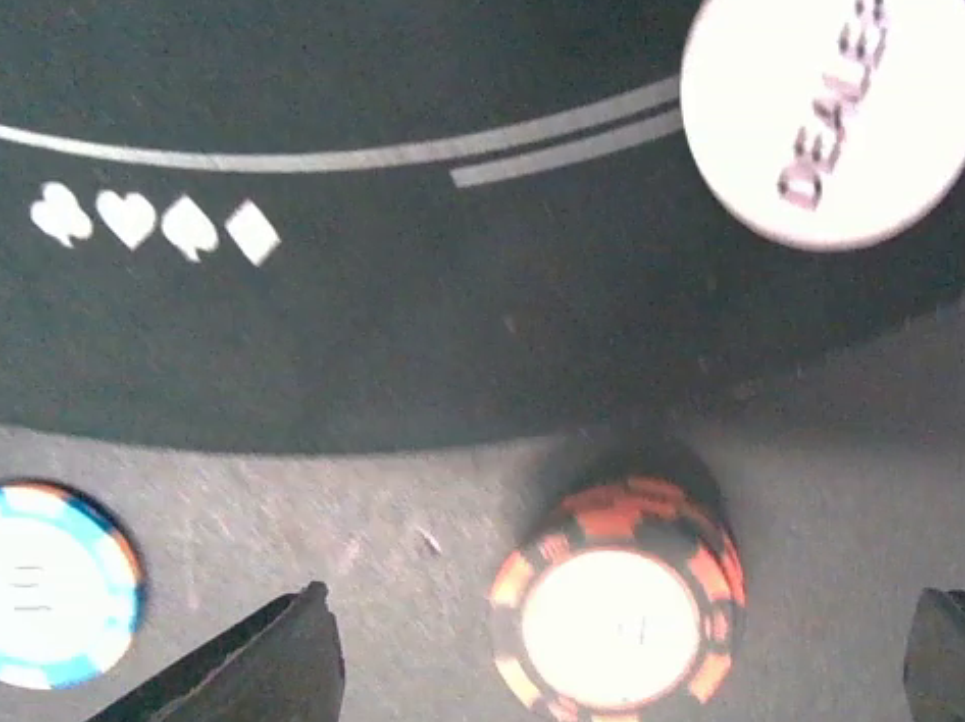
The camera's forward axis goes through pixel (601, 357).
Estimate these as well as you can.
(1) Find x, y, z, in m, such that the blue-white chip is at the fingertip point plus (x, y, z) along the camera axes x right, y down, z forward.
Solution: (-0.105, 0.007, 0.050)
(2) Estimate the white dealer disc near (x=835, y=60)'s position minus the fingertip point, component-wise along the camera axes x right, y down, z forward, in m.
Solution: (0.034, -0.079, 0.028)
